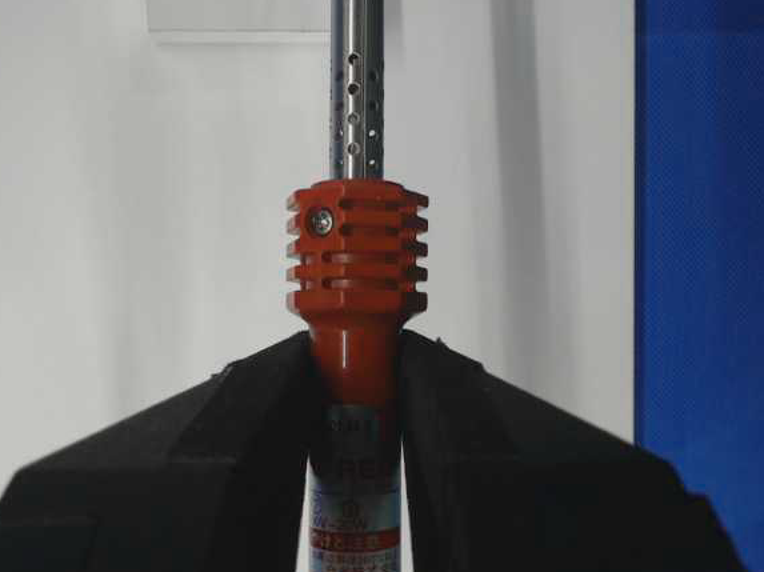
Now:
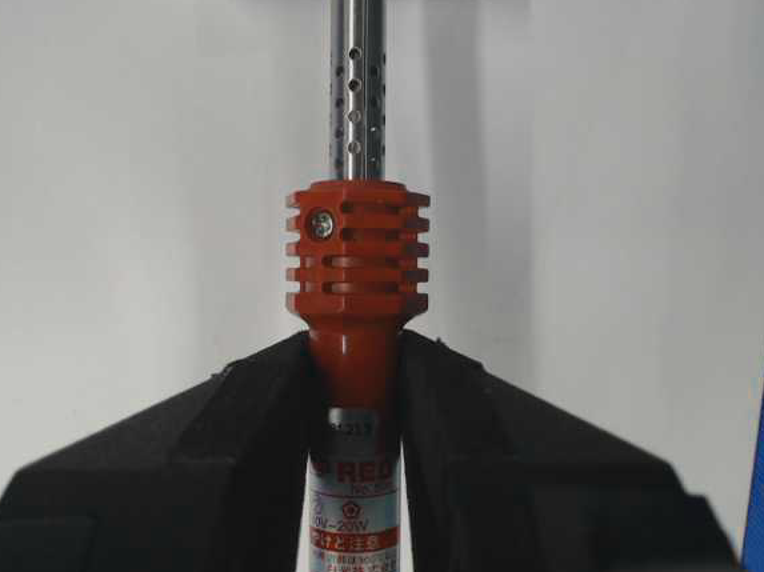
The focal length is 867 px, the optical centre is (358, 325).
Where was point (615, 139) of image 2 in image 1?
[484, 153]
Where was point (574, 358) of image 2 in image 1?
[467, 339]
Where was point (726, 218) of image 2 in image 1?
[584, 216]
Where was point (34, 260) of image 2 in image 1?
[2, 267]
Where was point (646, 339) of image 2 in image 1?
[527, 321]
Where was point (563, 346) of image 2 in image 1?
[456, 328]
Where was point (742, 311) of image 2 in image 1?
[607, 295]
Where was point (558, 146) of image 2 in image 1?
[437, 160]
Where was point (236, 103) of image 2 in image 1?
[168, 132]
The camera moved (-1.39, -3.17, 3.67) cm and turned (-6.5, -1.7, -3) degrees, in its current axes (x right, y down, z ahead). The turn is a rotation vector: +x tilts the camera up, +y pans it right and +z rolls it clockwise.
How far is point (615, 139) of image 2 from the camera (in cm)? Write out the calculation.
Match in image 1: (484, 153)
Lens distortion: small
Corrected for the turn = (484, 153) rotated by (6.5, 1.7, 3) degrees = (526, 55)
Shift in x = 526 - 615 = -89 px
Pixels from centre = 526 - 358 = 168 px
Depth = (focal length · move right - pixels from centre · move ahead) / shift = (867 · (-1.39) - 168 · 3.67) / (-89) = (-1205.13 - 616.56) / (-89) = -1821.69 / (-89) = 20.5 cm
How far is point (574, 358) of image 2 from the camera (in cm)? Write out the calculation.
Match in image 1: (467, 339)
Lens distortion: small
Corrected for the turn = (467, 339) rotated by (6.5, 1.7, 3) degrees = (495, 247)
Shift in y = 247 - 358 = -111 px
Pixels from centre = 247 - 325 = -78 px
Depth = (focal length · move down - pixels from centre · move ahead) / shift = (867 · (-3.17) - (-78) · 3.67) / (-111) = (-2748.39 - (-286.26)) / (-111) = -2462.13 / (-111) = 22.2 cm
